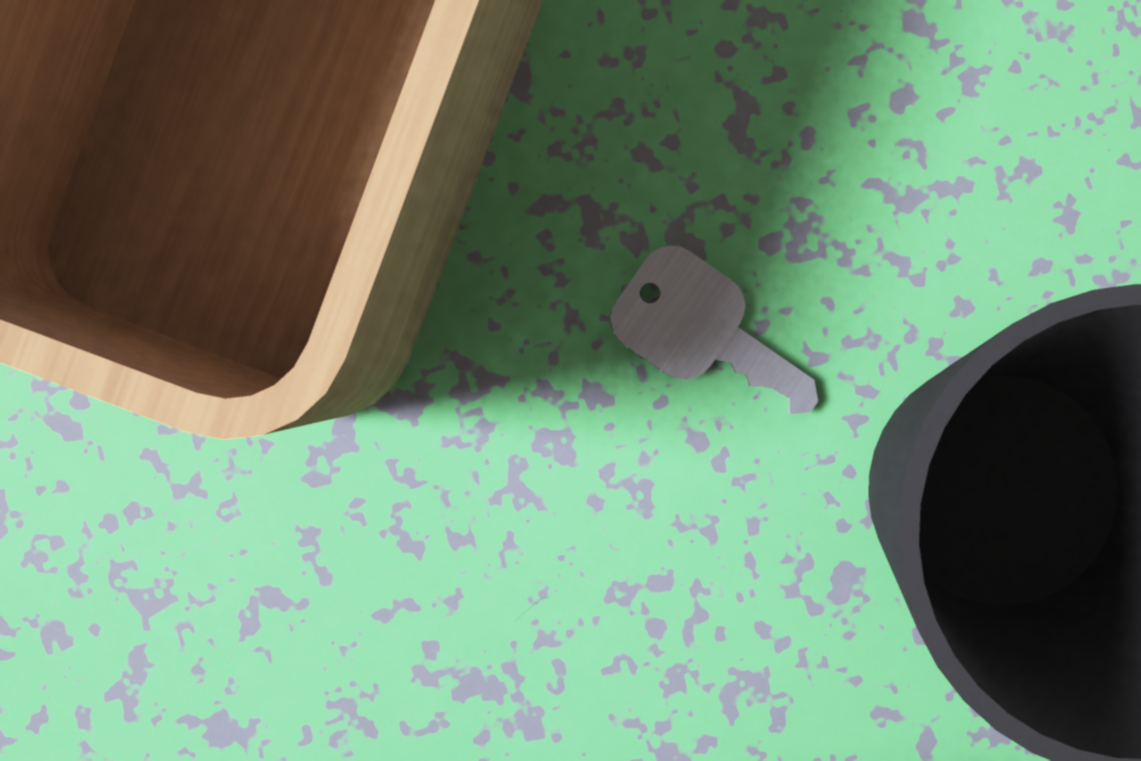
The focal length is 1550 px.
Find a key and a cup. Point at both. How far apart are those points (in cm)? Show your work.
Key: at (701, 327), depth ≈ 29.8 cm
Cup: at (1028, 525), depth ≈ 29.8 cm
Offset in the image plane ≈ 7.3 cm
Depth offset = 29.8 - 29.8 = 0.0 cm
Total distance = sqrt(offset in the image plane^2 + depth offset^2) = sqrt(7.3^2 + 0.0^2) = 7.3 cm
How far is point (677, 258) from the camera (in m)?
0.298
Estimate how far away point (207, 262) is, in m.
0.299
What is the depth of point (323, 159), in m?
0.298
